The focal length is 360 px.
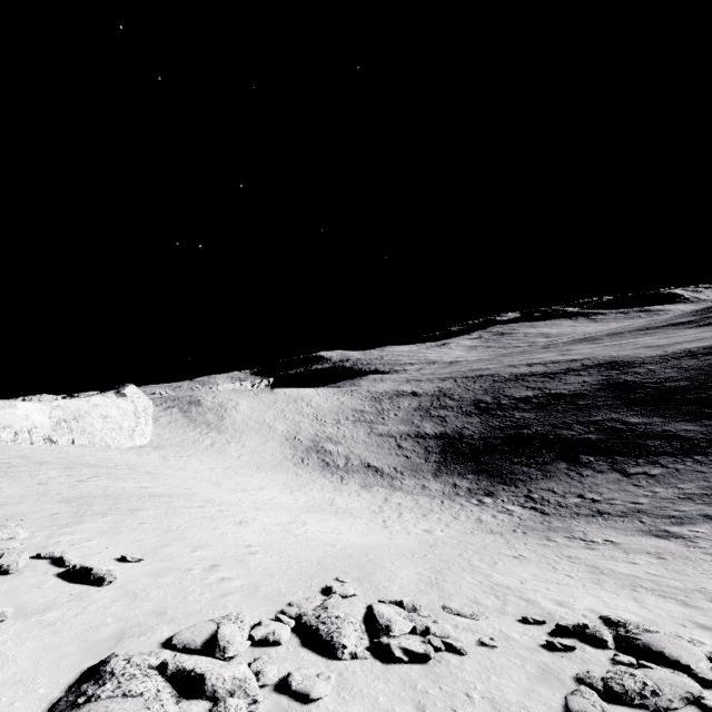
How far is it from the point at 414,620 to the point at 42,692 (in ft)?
26.9

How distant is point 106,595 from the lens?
9234 mm

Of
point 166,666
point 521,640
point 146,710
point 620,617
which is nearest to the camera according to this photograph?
point 146,710

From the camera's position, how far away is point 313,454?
53.7 meters

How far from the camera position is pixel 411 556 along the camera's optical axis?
18.8 metres

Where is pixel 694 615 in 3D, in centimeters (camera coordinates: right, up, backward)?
(1106, -848, -1162)

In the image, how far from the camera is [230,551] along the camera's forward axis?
14.2 m

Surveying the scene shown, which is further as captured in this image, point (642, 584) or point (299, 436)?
point (299, 436)

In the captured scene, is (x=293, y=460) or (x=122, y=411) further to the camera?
(x=293, y=460)

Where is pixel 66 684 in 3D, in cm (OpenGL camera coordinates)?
(-498, -565, -612)

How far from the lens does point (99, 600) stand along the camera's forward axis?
8969 millimetres

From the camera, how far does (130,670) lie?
614cm

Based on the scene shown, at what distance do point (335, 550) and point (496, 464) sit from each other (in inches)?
1321

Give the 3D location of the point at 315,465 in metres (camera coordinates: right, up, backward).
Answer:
(-5.72, -15.43, -50.12)

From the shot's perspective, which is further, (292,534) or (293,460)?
(293,460)

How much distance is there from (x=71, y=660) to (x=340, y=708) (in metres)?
5.14

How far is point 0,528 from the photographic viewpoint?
11.3m

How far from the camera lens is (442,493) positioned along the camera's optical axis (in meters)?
40.3

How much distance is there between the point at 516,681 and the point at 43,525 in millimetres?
15823

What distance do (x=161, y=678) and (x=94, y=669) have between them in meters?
1.40

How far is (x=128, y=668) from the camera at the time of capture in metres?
6.19

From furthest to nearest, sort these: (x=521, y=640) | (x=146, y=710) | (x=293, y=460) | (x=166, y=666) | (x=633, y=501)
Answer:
(x=293, y=460)
(x=633, y=501)
(x=521, y=640)
(x=166, y=666)
(x=146, y=710)

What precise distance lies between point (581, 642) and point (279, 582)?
905 centimetres
